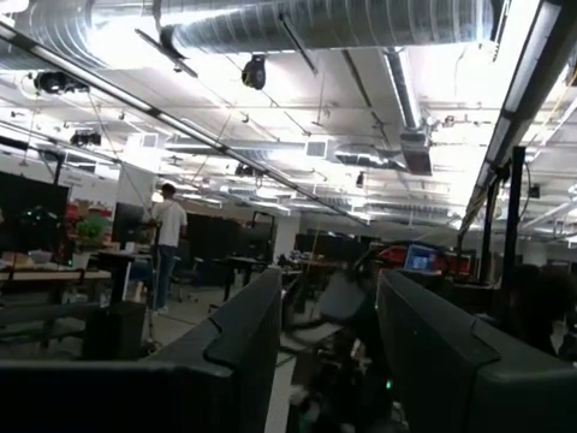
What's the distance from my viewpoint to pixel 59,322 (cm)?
363
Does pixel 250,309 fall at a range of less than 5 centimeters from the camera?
No.
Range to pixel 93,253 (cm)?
372
